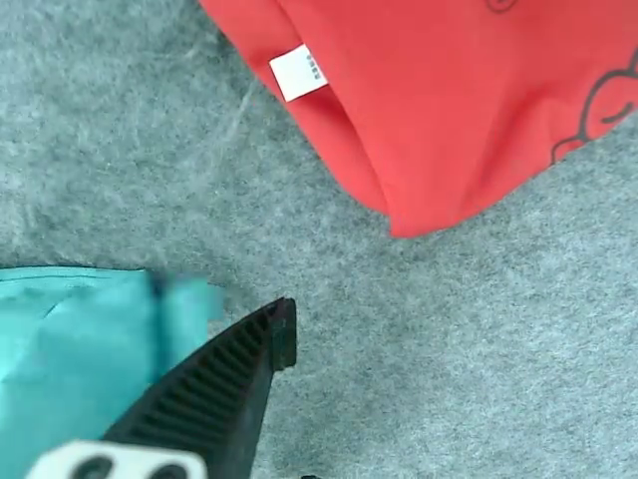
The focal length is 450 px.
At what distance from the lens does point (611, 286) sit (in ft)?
0.696

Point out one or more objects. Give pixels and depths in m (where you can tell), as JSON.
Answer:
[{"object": "teal shirt", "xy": [79, 349]}, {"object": "red shirt", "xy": [449, 100], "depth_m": 0.150}]

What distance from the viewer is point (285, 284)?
215 millimetres

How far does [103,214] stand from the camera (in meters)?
0.201

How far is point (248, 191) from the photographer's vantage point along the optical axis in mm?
195

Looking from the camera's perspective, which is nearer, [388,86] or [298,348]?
[388,86]

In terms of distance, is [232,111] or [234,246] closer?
[232,111]

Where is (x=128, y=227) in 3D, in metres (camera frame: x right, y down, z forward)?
(-0.091, -0.006, 0.204)

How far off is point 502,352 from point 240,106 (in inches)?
6.86

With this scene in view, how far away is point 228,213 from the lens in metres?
0.200

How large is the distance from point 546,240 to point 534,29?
3.69 inches

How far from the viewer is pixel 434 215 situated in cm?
15.9

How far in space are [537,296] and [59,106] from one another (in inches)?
8.91

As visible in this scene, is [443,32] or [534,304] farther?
[534,304]

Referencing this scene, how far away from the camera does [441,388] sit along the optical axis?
241mm

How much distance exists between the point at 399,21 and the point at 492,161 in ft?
0.189

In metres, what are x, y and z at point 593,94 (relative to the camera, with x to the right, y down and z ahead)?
(0.089, -0.049, 0.152)

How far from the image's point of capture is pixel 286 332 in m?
0.123
